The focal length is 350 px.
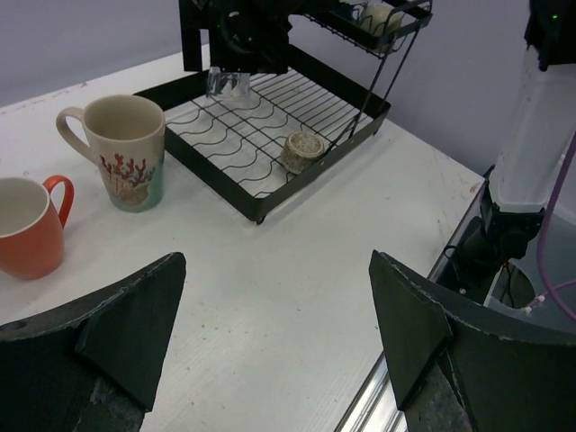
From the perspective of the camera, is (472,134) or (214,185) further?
(472,134)

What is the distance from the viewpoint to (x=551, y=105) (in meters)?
0.343

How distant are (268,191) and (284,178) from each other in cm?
4.2

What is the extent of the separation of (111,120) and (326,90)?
19.29 inches

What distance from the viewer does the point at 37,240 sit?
36.3 centimetres

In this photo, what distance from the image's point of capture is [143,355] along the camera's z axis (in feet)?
0.345

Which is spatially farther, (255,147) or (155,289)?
(255,147)

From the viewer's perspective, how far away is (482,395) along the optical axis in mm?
68

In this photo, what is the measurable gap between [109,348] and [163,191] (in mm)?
464

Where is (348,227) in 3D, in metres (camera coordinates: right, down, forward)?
(0.089, 0.014, 0.568)

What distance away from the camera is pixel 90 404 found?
0.081 metres

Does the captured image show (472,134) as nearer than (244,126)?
No

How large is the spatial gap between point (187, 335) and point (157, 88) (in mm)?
404

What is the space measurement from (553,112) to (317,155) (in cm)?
31.3

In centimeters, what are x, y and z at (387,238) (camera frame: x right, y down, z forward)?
(15.2, 3.3, 56.9)

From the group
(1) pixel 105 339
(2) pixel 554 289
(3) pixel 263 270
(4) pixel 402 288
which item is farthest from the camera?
(2) pixel 554 289

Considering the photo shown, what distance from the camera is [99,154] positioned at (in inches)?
16.21

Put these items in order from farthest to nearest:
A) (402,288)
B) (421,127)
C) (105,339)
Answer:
(421,127) > (402,288) > (105,339)

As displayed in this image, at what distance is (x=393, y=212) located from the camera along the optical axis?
611 mm

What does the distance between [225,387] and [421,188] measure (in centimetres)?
49.3

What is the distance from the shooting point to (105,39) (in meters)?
0.674

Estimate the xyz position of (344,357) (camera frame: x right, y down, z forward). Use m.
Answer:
(0.062, 0.171, 0.431)

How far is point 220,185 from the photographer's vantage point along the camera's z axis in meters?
0.524
